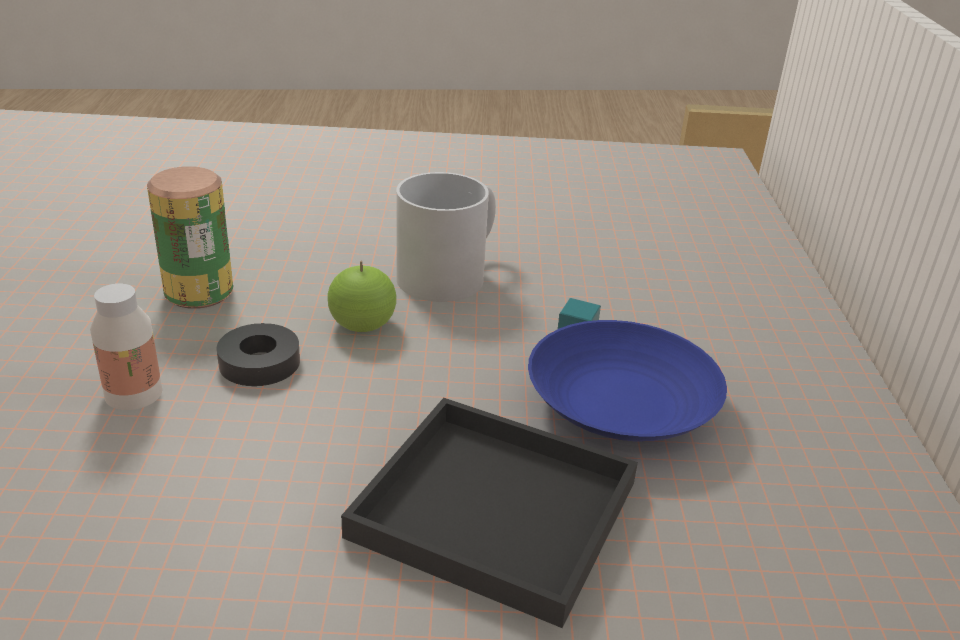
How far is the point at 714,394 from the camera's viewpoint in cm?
76.2

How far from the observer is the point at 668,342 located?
82.2cm

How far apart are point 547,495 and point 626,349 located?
200 millimetres

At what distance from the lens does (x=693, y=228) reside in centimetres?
108.3

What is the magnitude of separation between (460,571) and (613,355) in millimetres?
296

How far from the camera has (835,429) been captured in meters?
0.77

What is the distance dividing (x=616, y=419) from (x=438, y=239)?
0.25 metres

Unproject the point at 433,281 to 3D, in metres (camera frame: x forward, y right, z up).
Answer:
(0.901, -0.046, 0.038)

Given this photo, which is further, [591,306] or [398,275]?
[398,275]

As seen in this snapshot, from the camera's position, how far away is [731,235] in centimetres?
107.2

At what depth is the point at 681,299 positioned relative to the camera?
0.94m

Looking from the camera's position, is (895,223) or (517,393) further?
(895,223)

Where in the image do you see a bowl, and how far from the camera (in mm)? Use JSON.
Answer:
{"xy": [627, 380], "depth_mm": 808}

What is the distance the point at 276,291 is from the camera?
91.4cm

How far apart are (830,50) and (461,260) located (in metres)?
0.55

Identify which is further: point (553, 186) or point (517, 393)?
point (553, 186)

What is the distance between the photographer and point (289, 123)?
3.31 meters

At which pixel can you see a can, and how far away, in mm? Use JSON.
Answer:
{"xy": [191, 236], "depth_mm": 835}

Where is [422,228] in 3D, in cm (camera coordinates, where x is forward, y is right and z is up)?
(87.3, -5.5, 8.7)
